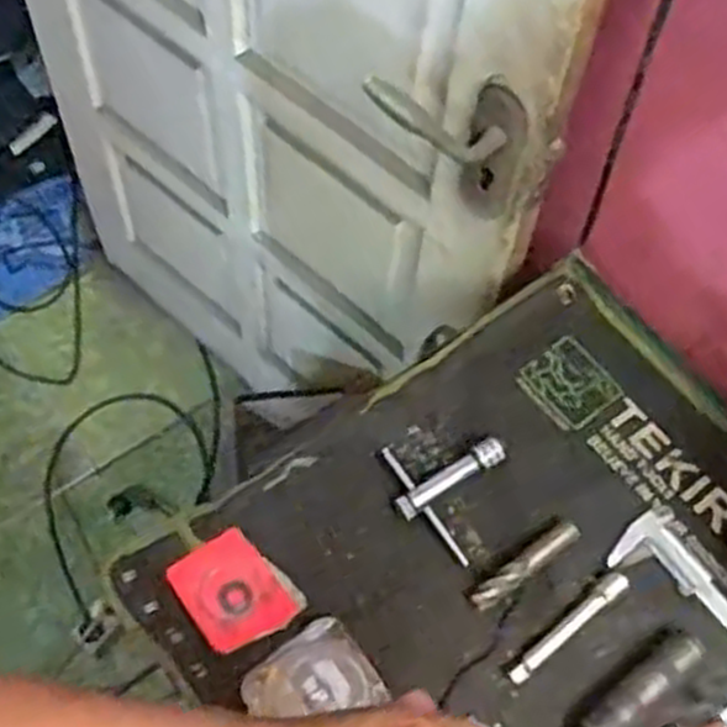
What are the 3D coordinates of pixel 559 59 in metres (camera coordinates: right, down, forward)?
(0.146, -0.225, 0.734)

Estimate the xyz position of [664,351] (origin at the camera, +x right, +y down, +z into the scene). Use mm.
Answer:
(277, -11, 903)

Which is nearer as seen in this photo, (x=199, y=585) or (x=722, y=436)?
(x=199, y=585)

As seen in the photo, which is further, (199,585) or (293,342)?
(293,342)

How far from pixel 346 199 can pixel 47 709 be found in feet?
2.70

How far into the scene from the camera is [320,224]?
1212 mm

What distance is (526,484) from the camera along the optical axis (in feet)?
2.68

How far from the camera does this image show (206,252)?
1.42 meters

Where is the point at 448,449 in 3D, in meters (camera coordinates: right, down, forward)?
(0.073, 0.074, 0.839)

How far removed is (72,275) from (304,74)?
96.4 centimetres

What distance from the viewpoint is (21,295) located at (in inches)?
69.65

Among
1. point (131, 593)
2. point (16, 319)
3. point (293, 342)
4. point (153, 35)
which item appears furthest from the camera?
point (16, 319)

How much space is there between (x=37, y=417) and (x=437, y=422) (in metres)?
0.98

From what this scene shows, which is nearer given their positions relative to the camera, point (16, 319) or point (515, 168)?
point (515, 168)

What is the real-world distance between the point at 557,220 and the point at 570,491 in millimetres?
281

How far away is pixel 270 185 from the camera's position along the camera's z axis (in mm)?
1210

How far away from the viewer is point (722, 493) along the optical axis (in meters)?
0.82

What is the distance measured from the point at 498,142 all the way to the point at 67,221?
4.077ft

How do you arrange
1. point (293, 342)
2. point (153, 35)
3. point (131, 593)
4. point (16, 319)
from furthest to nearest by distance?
point (16, 319) > point (293, 342) > point (153, 35) > point (131, 593)

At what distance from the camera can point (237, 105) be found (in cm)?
112.9

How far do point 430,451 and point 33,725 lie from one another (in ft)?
1.59

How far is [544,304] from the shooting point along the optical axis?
896 millimetres

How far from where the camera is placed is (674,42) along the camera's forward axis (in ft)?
2.33
